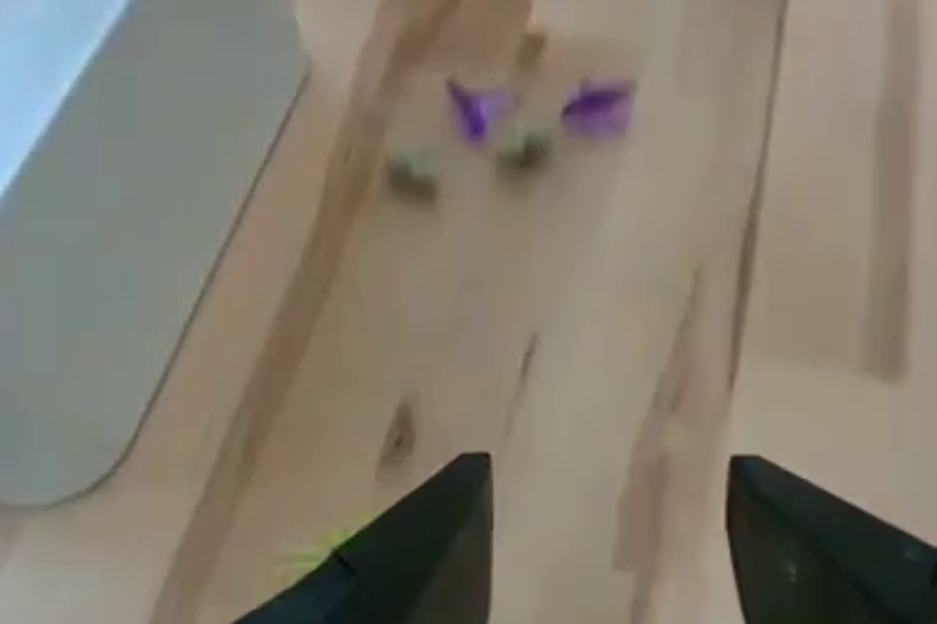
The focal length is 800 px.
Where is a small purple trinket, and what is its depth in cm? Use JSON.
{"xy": [595, 117], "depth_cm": 25.8}
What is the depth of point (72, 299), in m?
0.181
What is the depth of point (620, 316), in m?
0.225
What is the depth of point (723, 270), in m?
0.229
